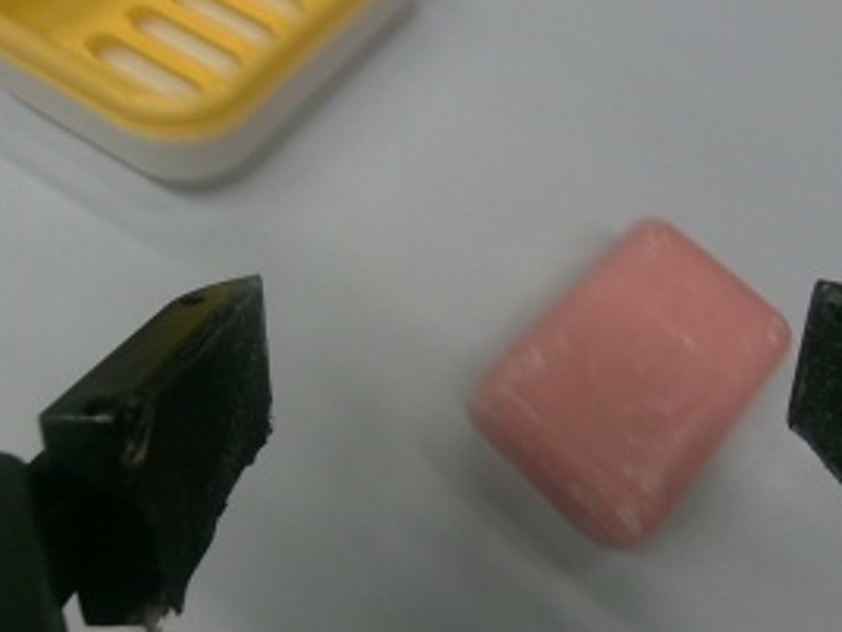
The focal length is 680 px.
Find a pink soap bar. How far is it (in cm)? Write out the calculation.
Pixel: (611, 395)
Edge pixels: (555, 310), (712, 449)
Span in pixels = sqrt((712 - 555)^2 + (449 - 310)^2) = 210 px
Real span: about 4.9 cm
Distance = focal length * real span / span in pixels = 680 * 4.9 / 210 = 15.9 cm
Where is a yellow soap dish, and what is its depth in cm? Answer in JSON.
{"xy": [161, 23], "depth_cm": 22.0}
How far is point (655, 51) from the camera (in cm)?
26.9
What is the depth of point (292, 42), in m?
0.190
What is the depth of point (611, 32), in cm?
27.0
